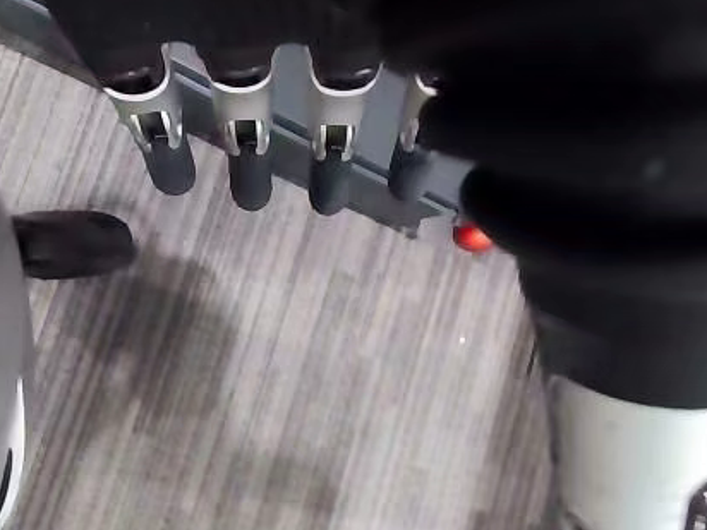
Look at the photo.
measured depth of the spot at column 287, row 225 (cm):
66
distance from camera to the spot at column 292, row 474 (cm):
64
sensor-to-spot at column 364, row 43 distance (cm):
9
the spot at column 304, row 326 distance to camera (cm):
66
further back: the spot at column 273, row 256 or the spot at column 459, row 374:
spot at column 459, row 374
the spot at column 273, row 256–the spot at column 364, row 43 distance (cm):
57
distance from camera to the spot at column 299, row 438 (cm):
64
